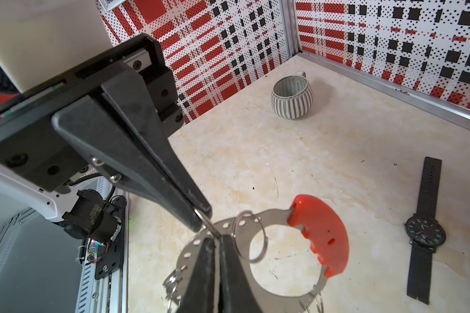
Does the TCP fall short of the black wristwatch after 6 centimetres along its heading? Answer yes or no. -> Yes
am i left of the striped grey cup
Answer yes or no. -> Yes
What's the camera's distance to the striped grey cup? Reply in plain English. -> As far as I can tell, the striped grey cup is 46.8 centimetres from the camera.
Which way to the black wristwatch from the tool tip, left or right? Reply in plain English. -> Aligning the TCP with the black wristwatch requires a shift to the right.
